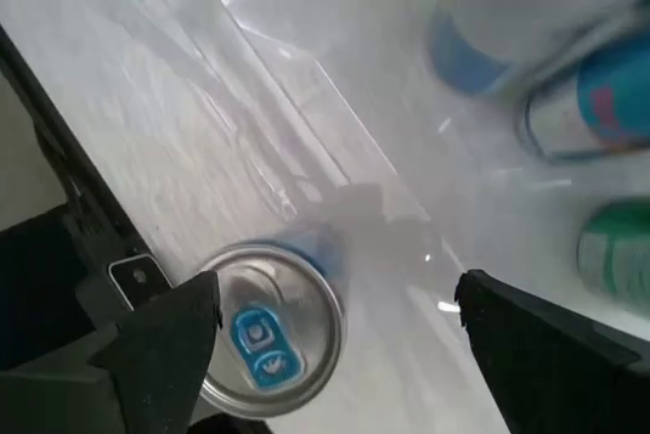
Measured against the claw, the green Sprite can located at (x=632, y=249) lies right.
